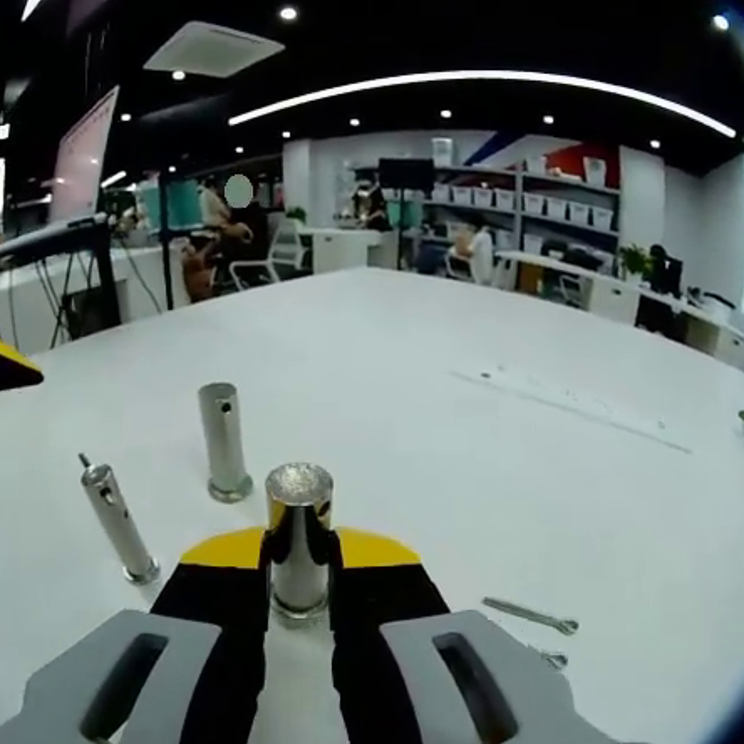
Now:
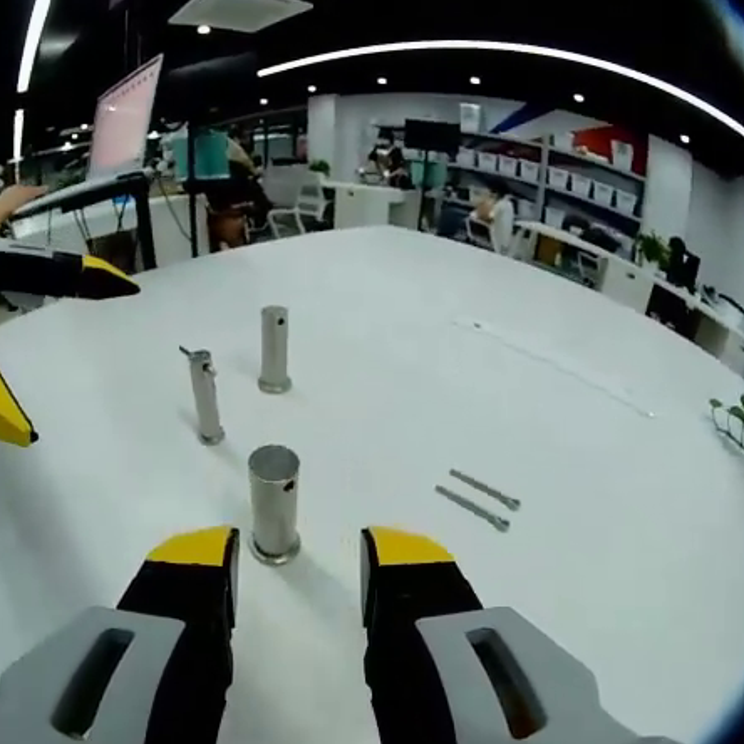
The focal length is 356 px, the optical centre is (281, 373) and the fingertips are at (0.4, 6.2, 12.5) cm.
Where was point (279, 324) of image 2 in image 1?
[224, 410]
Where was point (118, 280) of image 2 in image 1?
[12, 364]
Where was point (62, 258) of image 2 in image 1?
out of view
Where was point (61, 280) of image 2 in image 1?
out of view
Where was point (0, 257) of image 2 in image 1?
out of view
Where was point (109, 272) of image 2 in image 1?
[0, 355]
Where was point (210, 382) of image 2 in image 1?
[120, 511]
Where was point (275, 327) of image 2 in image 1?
[220, 415]
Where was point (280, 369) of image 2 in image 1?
[235, 467]
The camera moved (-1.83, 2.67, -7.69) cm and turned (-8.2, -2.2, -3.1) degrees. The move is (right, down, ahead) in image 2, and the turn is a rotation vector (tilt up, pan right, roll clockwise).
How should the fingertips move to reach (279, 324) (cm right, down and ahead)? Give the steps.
Same point in image 1: (224, 410)
Lens distortion: small
Without the rotation = (224, 410) rotated by (8.2, 2.2, 3.1) degrees = (238, 356)
Shift in x = 238 - 279 = -41 px
Pixels from centre = 238 - 281 = -43 px
Depth = (focal length * move right - pixels from centre * move ahead) / shift = (356 * (-1.83) - (-43) * (-7.69)) / (-41) = (-651.48 - 330.67) / (-41) = -982.15 / (-41) = 24.0 cm
Right of the camera = (x - centre x) * depth / focal length = (279 - 281) * 24.0 / 356 = -0.1 cm
Down from the camera = (y - centre y) * depth / focal length = (324 - 373) * 24.0 / 356 = -3.3 cm
Offset = (right, down, depth) - fingertips = (-0.1, -3.3, 24.0) - (0.4, 6.2, 12.5) = (-0.5, -9.5, 11.5) cm
Would the fingertips close on that exact spot? no
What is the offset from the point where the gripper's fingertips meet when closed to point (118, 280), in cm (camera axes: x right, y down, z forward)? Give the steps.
Same point in image 1: (12, 364)
Lens distortion: too large to triangulate
Depth ~ 21.9 cm
Right of the camera ~ -11.2 cm
Down from the camera ~ -6.3 cm
Offset = (right, down, depth) - fingertips = (-11.2, -6.3, 21.9) - (0.4, 6.2, 12.5) = (-11.6, -12.5, 9.4) cm
Would the fingertips close on that exact spot? no
